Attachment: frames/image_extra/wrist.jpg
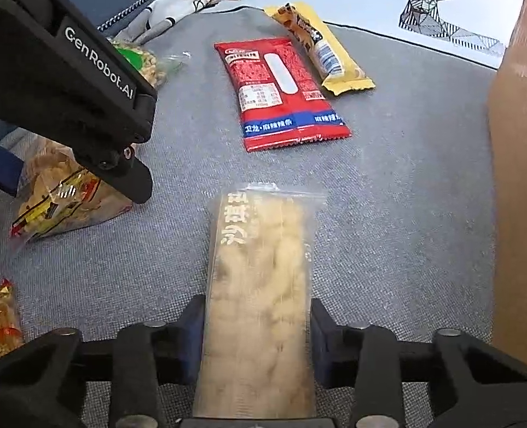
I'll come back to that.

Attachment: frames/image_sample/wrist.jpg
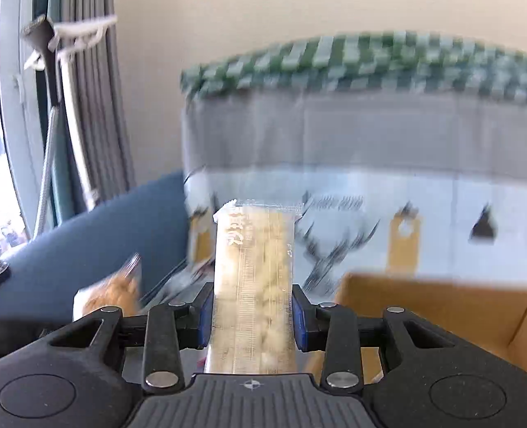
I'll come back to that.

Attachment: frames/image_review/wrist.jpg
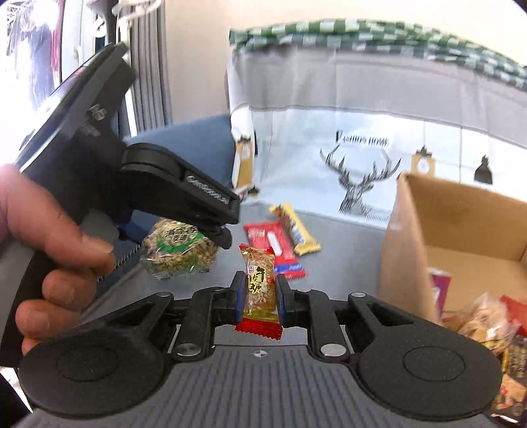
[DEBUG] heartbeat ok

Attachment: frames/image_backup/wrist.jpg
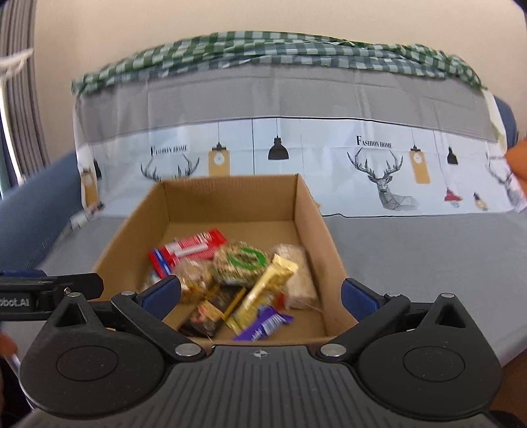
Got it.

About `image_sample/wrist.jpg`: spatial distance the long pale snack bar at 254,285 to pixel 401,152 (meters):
0.524
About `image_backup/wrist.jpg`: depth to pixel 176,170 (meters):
0.678
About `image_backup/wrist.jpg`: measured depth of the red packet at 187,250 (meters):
0.398
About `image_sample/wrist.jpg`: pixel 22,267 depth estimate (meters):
0.327
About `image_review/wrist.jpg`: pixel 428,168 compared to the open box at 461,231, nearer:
open box at 461,231
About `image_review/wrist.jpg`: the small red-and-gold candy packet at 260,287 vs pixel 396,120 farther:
pixel 396,120
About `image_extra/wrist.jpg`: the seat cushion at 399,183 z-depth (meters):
0.224
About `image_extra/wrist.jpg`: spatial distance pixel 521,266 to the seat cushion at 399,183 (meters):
0.088
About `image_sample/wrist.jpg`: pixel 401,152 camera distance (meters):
0.550
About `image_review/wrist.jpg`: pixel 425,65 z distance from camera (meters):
0.403
